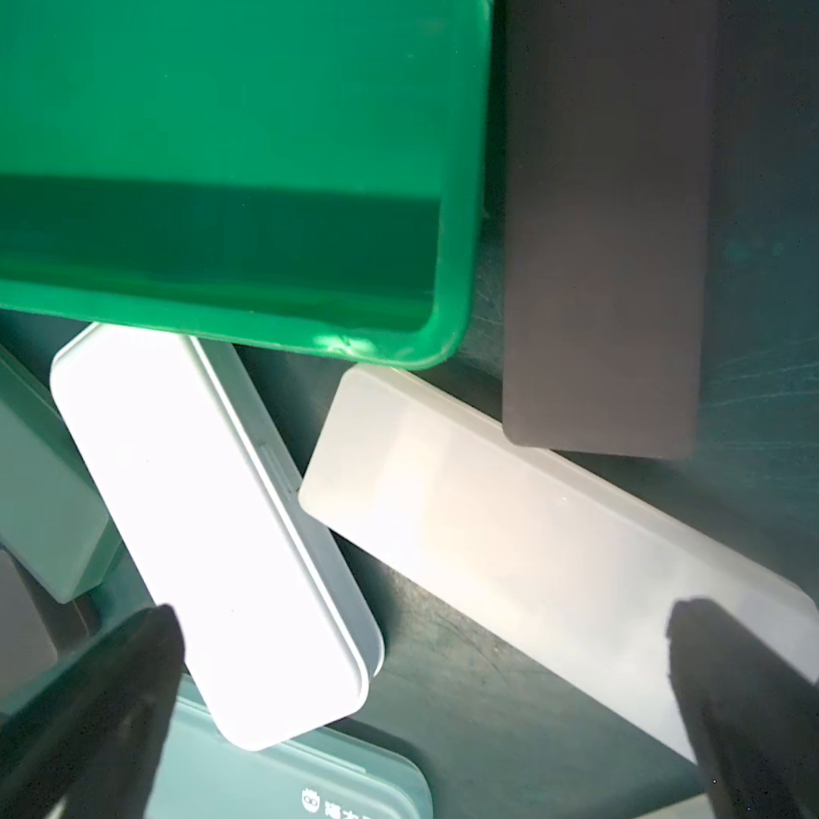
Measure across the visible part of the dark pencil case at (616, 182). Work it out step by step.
Physical span: about 6.5 cm
Edge pixels: (506, 181), (710, 184)
Span in the image = sqrt((710 - 506)^2 + (184 - 181)^2) = 204 px
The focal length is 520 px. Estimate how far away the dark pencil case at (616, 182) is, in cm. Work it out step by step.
Depth = focal length * physical span / span in the image = 520 * 6.5 / 204 = 16.6 cm
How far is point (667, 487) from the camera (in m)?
0.206
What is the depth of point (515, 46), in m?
0.177
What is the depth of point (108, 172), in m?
0.260
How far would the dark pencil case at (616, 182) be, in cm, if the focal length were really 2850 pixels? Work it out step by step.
Depth = focal length * physical span / span in the image = 2850 * 6.5 / 204 = 90.8 cm
